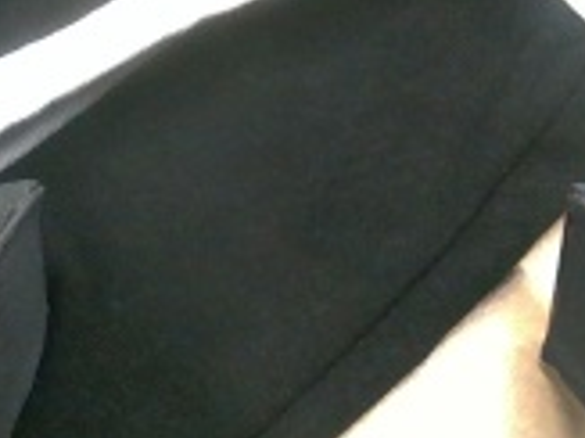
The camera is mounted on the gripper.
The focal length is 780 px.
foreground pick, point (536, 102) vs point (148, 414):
Point (148, 414)
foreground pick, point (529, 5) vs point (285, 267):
Point (285, 267)
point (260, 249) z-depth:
11.2 centimeters
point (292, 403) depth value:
10.1 centimeters
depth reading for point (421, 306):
11.0 centimeters
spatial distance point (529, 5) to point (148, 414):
9.9 centimeters
